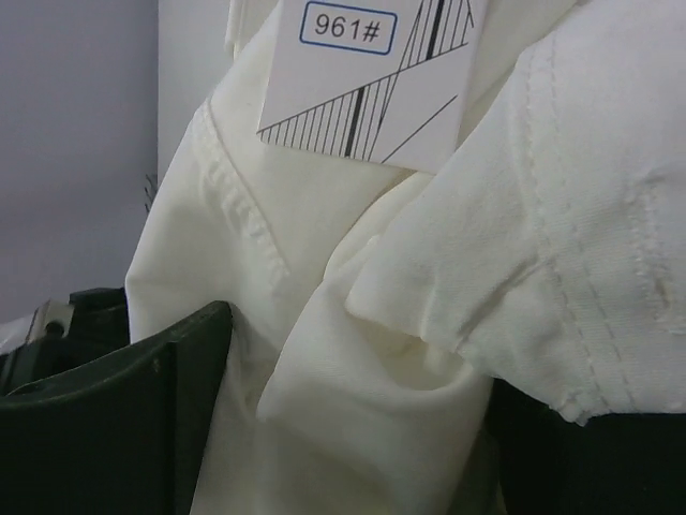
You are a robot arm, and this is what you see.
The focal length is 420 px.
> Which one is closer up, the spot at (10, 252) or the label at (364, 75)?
The label at (364, 75)
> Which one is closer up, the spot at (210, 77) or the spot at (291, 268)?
The spot at (291, 268)
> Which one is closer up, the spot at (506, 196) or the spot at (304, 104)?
The spot at (506, 196)
